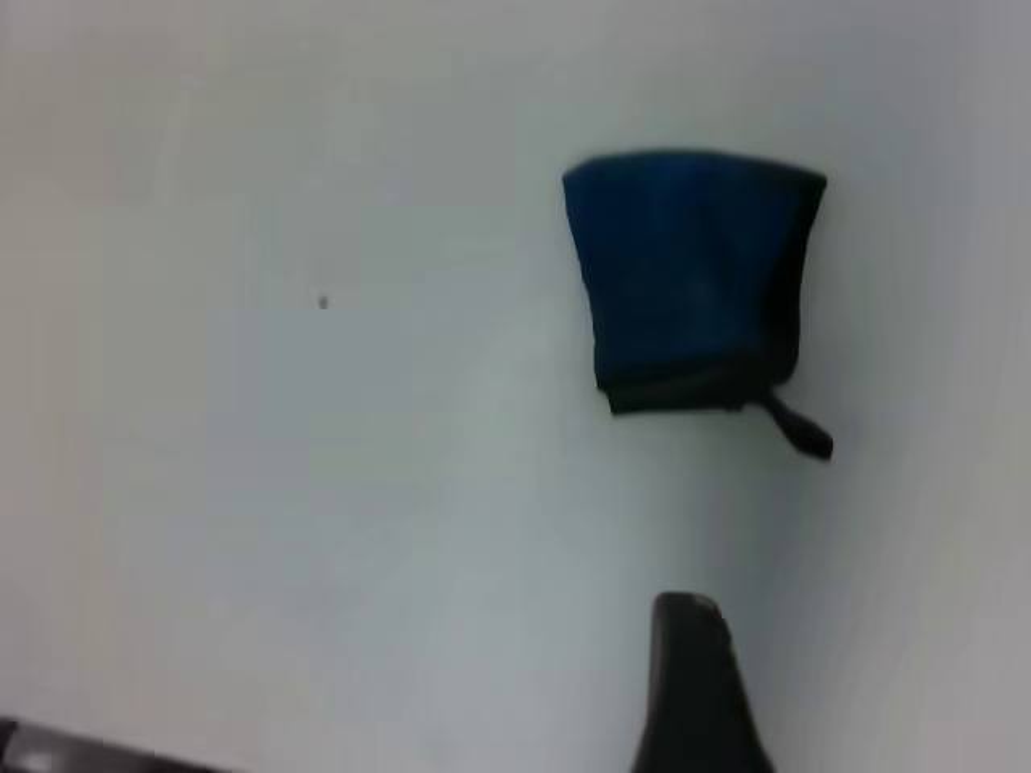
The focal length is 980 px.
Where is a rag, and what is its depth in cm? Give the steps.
Location: (688, 276)
Edge pixels: (693, 151), (701, 410)
Apparent size = √((701 - 693)² + (410 - 151)²) = 259 px
Physical size ≈ 11.5 cm
Depth = focal length · physical size / apparent size = 980 · 11.5 / 259 = 43.5 cm
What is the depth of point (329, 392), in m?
0.460
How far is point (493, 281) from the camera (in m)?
0.449
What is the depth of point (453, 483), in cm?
46.0
